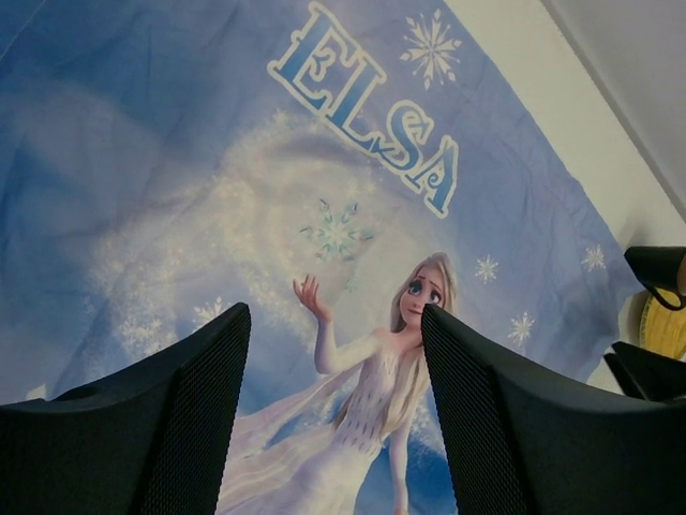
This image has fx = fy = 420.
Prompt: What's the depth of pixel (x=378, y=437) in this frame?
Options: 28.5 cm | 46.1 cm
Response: 46.1 cm

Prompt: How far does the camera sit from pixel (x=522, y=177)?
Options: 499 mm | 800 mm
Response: 499 mm

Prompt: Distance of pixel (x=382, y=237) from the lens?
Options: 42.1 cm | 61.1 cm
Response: 42.1 cm

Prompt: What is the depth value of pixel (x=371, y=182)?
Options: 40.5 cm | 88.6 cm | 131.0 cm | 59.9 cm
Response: 40.5 cm

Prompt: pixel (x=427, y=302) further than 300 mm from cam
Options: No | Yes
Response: Yes

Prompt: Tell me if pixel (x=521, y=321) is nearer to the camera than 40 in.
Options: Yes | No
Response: Yes

